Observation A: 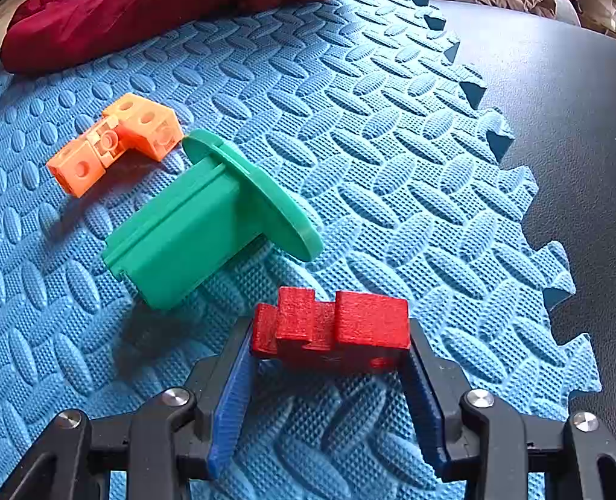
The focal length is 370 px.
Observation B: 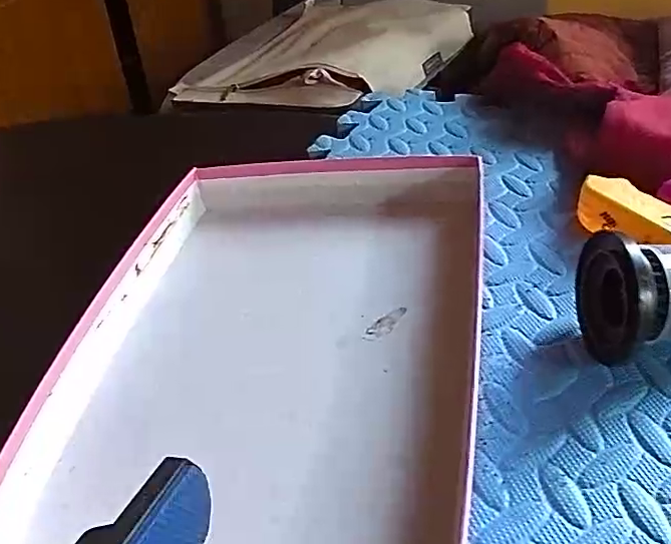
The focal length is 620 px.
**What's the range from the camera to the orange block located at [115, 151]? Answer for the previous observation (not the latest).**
16.1 cm

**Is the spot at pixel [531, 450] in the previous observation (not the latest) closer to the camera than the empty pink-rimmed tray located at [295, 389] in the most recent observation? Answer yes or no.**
yes

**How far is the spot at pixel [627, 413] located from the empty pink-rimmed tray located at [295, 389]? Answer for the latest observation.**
14.3 cm

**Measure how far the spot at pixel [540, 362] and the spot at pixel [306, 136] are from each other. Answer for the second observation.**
33.2 cm

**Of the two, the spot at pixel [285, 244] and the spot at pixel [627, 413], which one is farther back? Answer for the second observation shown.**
the spot at pixel [285, 244]

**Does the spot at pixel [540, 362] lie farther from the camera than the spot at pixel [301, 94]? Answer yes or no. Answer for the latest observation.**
no

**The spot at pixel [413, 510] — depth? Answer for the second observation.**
21.1 cm

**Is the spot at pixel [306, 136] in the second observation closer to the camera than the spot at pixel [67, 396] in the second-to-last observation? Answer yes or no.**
no

